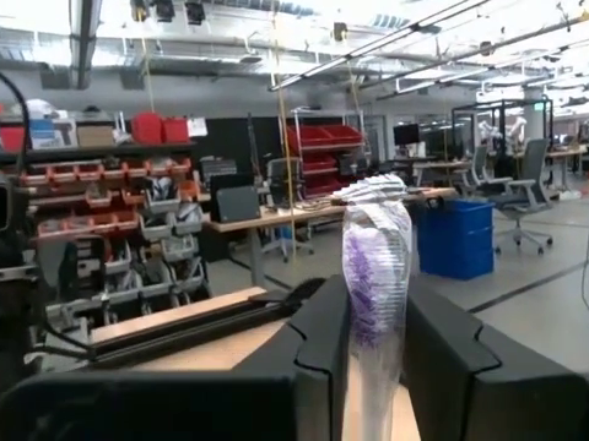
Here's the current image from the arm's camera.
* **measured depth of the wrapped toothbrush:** 0.09 metres
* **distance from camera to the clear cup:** Not in the image
